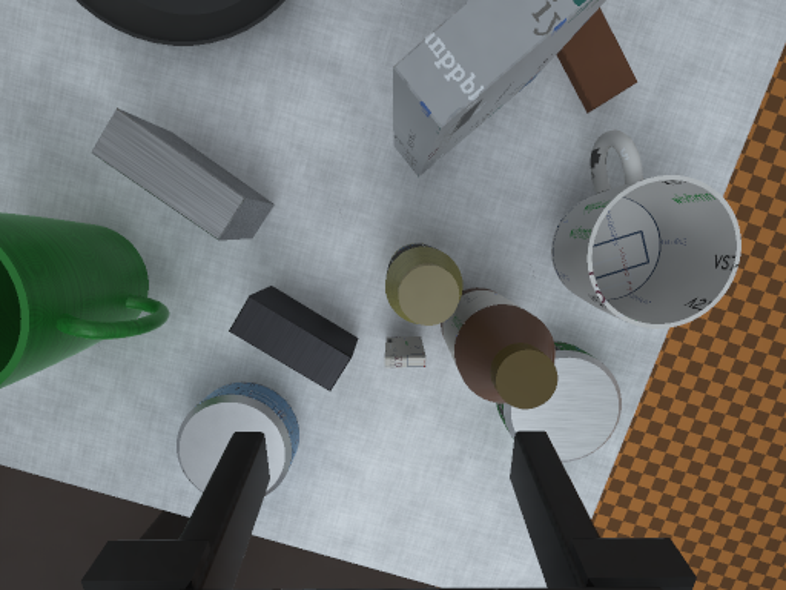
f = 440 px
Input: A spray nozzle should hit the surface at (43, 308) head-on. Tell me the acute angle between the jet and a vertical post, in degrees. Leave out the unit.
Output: 89
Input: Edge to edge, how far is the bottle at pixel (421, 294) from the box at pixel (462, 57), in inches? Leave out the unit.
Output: 1.9
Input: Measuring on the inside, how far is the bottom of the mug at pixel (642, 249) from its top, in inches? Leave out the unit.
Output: 2.7
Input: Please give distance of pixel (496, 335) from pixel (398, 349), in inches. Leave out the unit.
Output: 3.5
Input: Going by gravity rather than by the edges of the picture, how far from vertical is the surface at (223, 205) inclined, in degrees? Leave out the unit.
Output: 90
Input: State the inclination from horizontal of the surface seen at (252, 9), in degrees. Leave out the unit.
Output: 29
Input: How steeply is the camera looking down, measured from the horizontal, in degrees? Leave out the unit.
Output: 82
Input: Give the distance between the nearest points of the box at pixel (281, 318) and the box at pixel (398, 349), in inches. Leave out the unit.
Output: 0.8
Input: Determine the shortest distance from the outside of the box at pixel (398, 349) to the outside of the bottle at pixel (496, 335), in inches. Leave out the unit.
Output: 0.6
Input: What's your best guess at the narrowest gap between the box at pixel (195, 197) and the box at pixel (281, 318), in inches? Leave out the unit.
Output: 1.5
